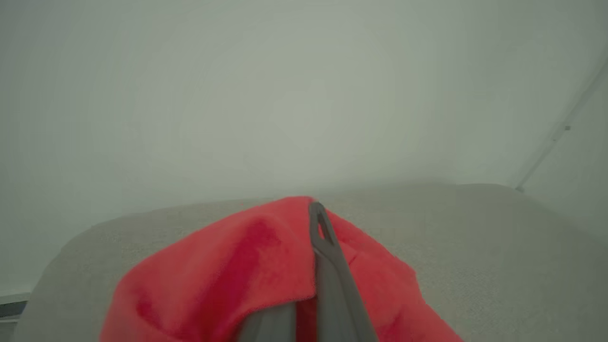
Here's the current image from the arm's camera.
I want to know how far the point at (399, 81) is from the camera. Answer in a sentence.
The point at (399, 81) lies at roughly 41.1 cm from the camera.
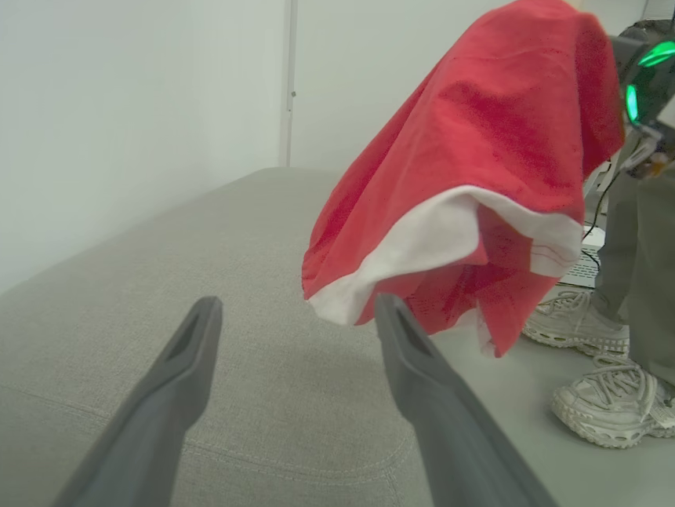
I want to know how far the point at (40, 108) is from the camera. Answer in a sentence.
The point at (40, 108) lies at roughly 58.9 cm from the camera.
